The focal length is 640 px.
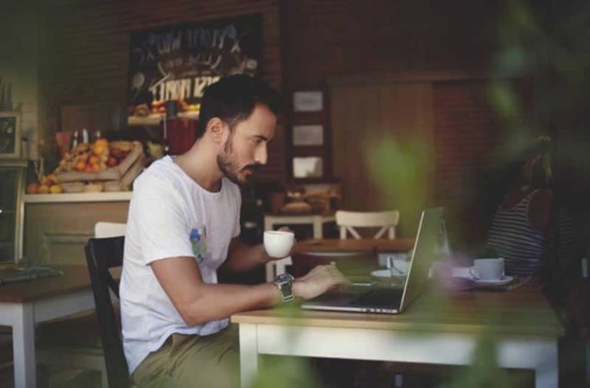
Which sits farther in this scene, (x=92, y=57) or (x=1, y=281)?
(x=92, y=57)

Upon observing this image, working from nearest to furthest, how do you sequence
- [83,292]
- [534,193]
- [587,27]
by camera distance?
[587,27] → [83,292] → [534,193]

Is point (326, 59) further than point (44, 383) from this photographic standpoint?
Yes

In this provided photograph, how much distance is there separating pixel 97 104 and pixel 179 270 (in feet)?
24.4

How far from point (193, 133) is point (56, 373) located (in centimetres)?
166

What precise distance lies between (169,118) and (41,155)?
57.9 inches

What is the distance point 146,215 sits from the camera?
168 centimetres

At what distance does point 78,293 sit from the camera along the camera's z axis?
2.14 m

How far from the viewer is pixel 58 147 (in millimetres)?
5094

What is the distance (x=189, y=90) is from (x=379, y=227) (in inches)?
109

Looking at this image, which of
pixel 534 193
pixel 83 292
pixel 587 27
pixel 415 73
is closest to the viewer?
pixel 587 27

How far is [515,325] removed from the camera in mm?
482

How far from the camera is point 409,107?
7.55m

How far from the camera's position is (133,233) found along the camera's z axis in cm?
181

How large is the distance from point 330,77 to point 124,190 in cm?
418

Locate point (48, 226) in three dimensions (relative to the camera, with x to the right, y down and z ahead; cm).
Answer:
(-165, 22, 432)

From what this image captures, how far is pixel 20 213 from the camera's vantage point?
5.38 m

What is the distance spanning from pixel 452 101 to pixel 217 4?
3091 millimetres

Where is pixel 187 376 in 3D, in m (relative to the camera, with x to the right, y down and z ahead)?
(-0.28, 0.48, 1.68)

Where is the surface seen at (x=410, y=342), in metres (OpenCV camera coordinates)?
(0.06, 0.08, 0.33)

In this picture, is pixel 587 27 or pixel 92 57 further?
pixel 92 57

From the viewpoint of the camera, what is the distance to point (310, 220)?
5941 millimetres

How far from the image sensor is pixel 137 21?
839cm
